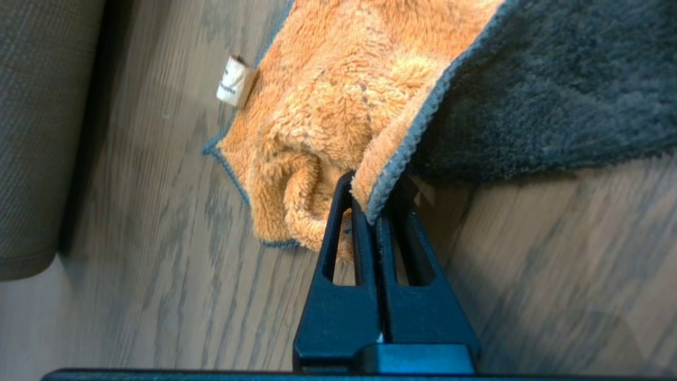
> Give me the range from the camera to the cloth at column 328, row 90. Roughly is fine.
141 mm.
> Along the viewing direction, how far away is pixel column 321, row 155? Roughly is fine.
148 mm.
> is pixel column 17, row 142 further away than 200 mm from cam
Write 1 for yes and 0 for no.
1
> Could you figure out which of pixel column 62, row 271 and pixel column 518, row 112 is farther away?
Pixel column 62, row 271.
> I want the depth gap: how far behind pixel column 495, row 110 is pixel column 267, row 268? Roughly is fine.
94 mm.
> Give me the depth of pixel column 510, row 259. Roughly is fine.
123 mm.
